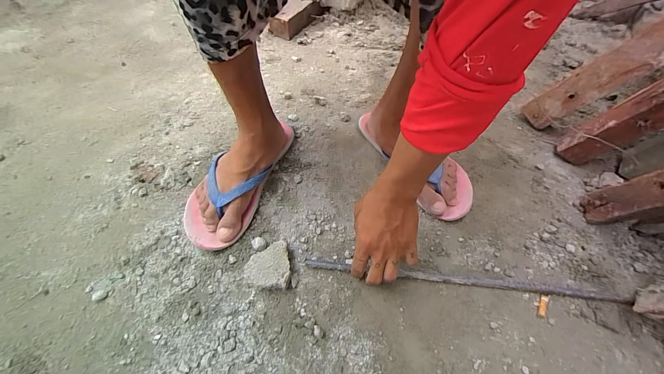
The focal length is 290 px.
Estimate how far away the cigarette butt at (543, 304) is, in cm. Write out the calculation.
Edge pixels: (544, 294), (540, 317)
Physical size ≈ 3.1 cm
Size in the image = √((544 − 540)² + (317 − 294)²) = 23 px
Distance from the camera = focal length × physical size ÷ size in the image = 290 × 3.1 ÷ 23 = 39.1 cm
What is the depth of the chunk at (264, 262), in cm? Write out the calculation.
Edge pixels: (276, 241), (276, 289)
Physical size ≈ 6.8 cm
Size in the image = 289 − 241 = 48 px
Distance from the camera = focal length × physical size ÷ size in the image = 290 × 6.8 ÷ 48 = 41.1 cm
